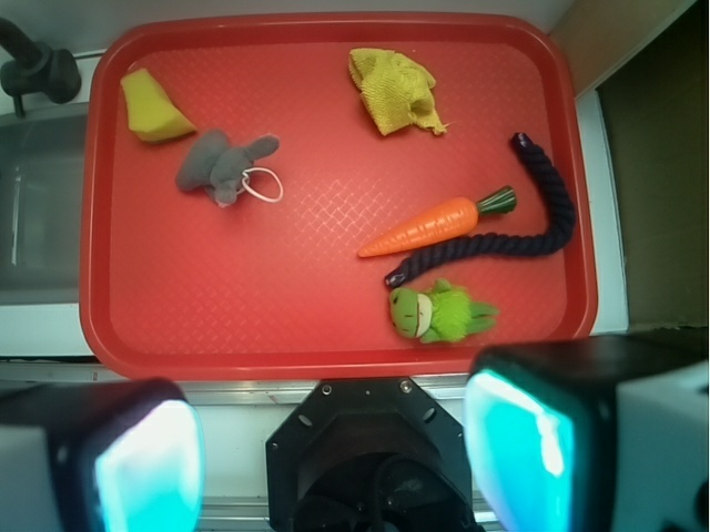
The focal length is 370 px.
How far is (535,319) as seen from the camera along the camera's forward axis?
0.286 m

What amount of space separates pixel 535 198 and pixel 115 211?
344 mm

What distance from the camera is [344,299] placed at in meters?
0.287

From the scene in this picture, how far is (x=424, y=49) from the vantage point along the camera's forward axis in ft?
1.008

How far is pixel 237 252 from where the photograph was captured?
0.290m

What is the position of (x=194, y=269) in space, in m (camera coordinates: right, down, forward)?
(-0.113, -0.001, 0.288)

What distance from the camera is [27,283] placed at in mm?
294

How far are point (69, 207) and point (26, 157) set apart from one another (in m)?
0.070

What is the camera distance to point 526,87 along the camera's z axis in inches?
12.02

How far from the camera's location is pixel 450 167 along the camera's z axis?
0.300 meters

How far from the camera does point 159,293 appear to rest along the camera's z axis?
11.24 inches

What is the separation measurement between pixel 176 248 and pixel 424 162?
0.212 m

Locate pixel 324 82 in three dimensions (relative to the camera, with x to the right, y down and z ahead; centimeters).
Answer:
(-1.1, -15.9, 30.4)

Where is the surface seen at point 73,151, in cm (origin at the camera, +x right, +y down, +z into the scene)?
(-22.8, -10.4, 30.0)

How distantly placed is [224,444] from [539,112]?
0.382 meters

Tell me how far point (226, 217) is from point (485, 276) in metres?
0.211

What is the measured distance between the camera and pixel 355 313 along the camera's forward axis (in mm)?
286

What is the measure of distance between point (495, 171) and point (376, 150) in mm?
100
